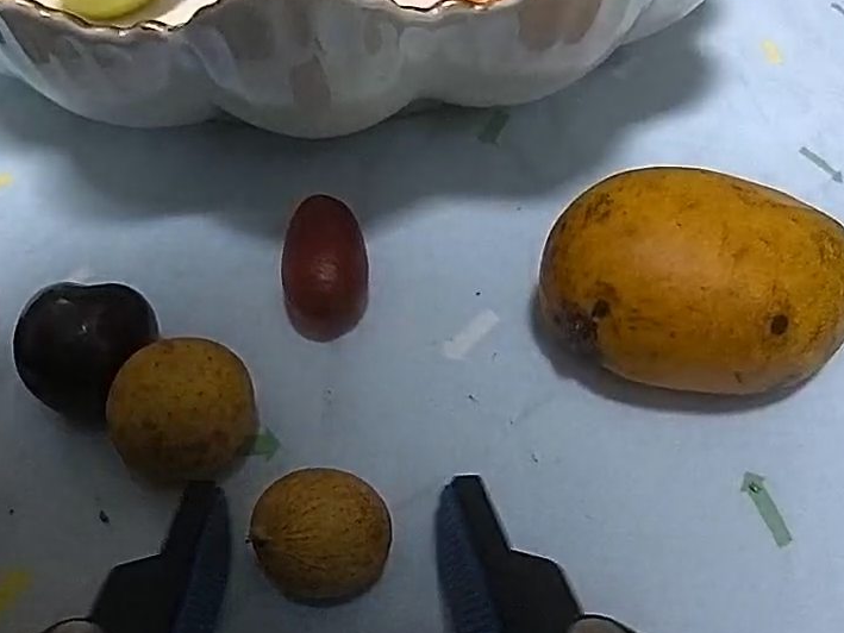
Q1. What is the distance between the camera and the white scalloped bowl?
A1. 5.5in.

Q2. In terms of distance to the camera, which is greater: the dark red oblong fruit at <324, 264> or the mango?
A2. The dark red oblong fruit, by depth.

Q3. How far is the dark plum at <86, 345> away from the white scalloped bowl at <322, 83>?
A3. About 2.7in.

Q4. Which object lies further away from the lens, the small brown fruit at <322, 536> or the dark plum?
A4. The dark plum, by depth.

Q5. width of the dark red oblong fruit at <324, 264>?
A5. Maybe 0.7in.

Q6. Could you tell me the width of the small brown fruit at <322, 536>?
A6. Roughly 0.9in.

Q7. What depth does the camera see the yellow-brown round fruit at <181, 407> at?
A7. Roughly 4.9in from the viewpoint.

